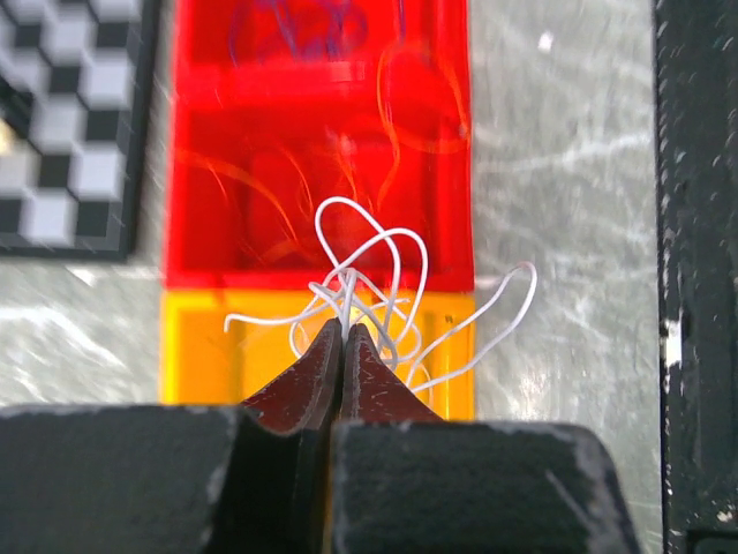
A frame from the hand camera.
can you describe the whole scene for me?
looking down, a pair of dark gripper jaws holds a loopy white cord over a yellow bin, with red compartments beyond it containing thin orange and purplish strands. a black and white checkered board sits at the upper left, and a worn black strip runs down the right side. the surface underneath is grey and scratched.
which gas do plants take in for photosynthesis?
carbon dioxide
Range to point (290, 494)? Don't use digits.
five centimetres
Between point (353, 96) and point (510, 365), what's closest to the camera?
point (353, 96)
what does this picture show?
a dark gripper is pinching a tangled white cord above red and yellow bins on a scuffed grey surface.
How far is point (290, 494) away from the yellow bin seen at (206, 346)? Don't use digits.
twenty-four centimetres
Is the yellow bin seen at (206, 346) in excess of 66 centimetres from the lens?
no
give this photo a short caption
gripper lifting a tangle of white cord over colorful bins.
